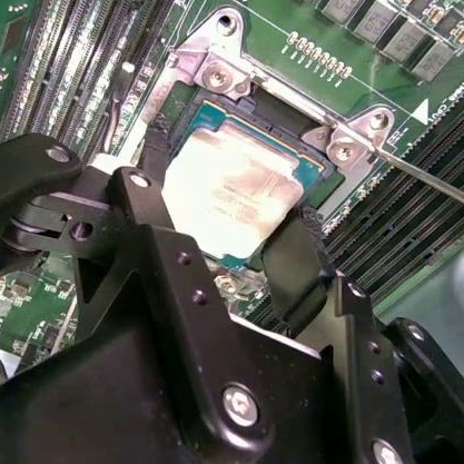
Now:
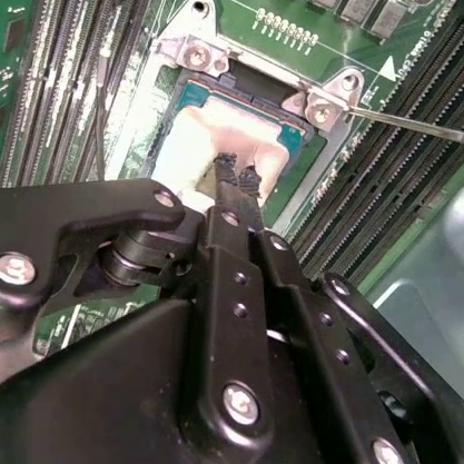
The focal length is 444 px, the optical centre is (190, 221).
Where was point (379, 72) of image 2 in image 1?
[412, 114]
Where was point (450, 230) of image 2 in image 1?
[458, 280]
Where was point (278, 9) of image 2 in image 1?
[313, 35]
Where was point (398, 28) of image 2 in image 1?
[441, 72]
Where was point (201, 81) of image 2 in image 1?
[218, 103]
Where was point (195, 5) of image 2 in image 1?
[221, 19]
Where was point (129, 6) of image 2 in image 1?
[147, 13]
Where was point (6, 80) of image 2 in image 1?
[0, 82]
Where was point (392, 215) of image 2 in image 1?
[400, 258]
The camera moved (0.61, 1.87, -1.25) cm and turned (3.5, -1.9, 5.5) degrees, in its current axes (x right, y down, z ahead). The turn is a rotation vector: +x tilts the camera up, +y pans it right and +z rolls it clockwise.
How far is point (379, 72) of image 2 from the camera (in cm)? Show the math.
Match in image 1: (412, 114)
Lens distortion: small
Without the rotation = (412, 114) rotated by (-3.5, 1.9, -5.5) degrees = (417, 119)
Shift in y = 119 - 72 = 47 px
Pixels from centre = 119 - 221 = -102 px
Depth = (focal length * move down - pixels from centre * move ahead) / shift = (444 * 1.87 - (-102) * (-1.25)) / 47 = (830.28 - 127.5) / 47 = 702.78 / 47 = 15.0 cm
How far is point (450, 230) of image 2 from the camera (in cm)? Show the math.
Match in image 1: (458, 280)
Lens distortion: small
Without the rotation = (458, 280) rotated by (-3.5, 1.9, -5.5) degrees = (487, 282)
Shift in y = 282 - 230 = 52 px
Pixels from centre = 282 - 221 = 61 px
Depth = (focal length * move down - pixels from centre * move ahead) / shift = (444 * 1.87 - 61 * (-1.25)) / 52 = (830.28 - (-76.25)) / 52 = 906.53 / 52 = 17.4 cm
